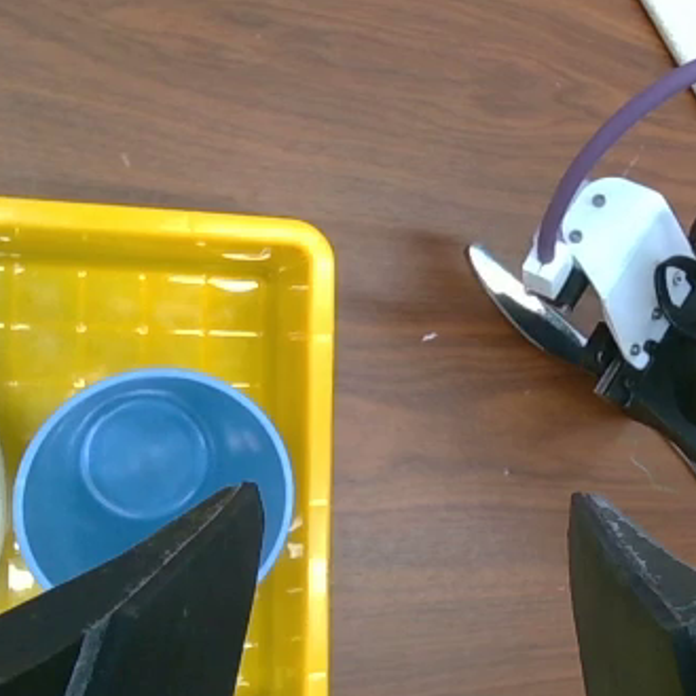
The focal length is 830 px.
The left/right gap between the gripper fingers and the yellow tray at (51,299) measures 174mm left.
